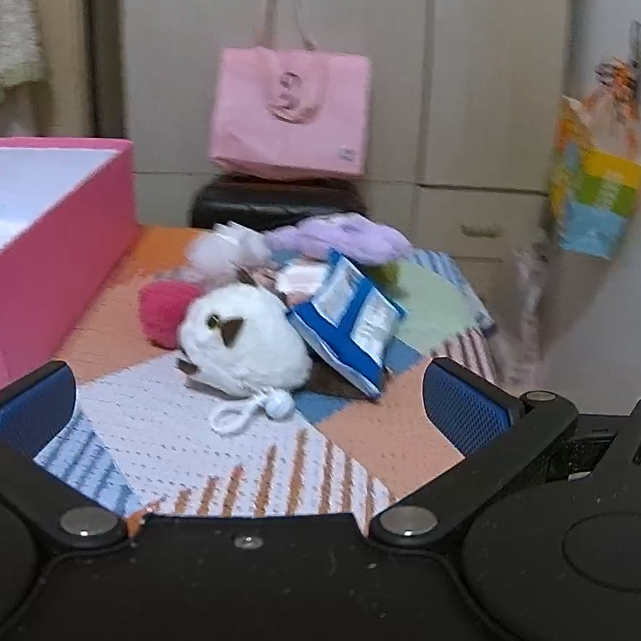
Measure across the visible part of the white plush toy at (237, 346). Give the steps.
Real span ≈ 9.3 cm
Edges: (209, 292), (275, 419)
Span in pixels = √((275 - 209)² + (419 - 292)²) = 143 px
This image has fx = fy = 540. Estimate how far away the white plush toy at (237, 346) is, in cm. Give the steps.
Depth = focal length × real span / span in pixels = 540 × 9.3 / 143 = 35.1 cm
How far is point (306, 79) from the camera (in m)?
1.086
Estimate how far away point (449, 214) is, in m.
1.260
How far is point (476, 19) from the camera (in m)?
1.061
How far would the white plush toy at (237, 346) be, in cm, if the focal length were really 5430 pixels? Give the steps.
Depth = focal length × real span / span in pixels = 5430 × 9.3 / 143 = 353.1 cm
